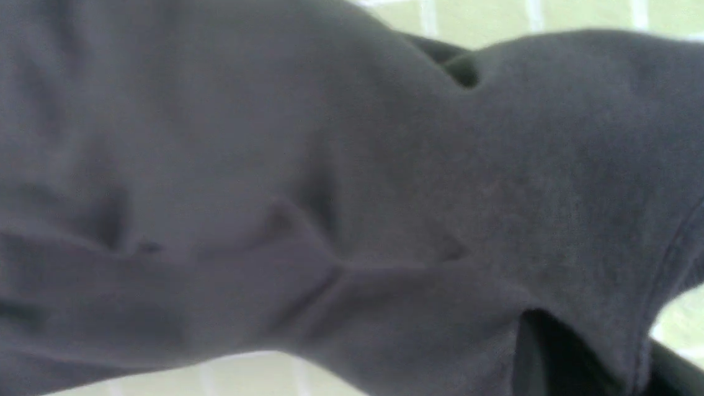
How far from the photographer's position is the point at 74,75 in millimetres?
244

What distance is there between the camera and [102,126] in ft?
0.804

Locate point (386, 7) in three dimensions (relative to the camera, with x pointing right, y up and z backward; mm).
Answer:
(15, 83, -247)

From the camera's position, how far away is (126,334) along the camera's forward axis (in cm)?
27.0

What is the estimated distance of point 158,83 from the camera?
240 mm

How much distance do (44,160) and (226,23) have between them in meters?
0.101

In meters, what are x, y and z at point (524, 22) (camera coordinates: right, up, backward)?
(0.076, 0.078, -0.250)

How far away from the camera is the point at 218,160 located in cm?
23.9

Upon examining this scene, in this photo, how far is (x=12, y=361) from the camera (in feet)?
0.908

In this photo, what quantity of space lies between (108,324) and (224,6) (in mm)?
157

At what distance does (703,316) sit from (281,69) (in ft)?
0.811

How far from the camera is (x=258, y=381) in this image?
0.291 meters

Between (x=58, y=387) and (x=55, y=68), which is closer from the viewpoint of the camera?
(x=55, y=68)

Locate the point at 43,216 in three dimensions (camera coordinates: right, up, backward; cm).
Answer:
(-13.8, -0.8, -25.6)

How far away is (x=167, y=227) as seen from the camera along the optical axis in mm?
248

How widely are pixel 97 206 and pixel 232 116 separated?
75 millimetres

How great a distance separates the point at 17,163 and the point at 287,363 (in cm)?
15.6

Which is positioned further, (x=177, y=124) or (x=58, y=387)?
(x=58, y=387)

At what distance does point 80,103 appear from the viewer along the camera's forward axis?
245 mm

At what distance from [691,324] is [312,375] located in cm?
19.9
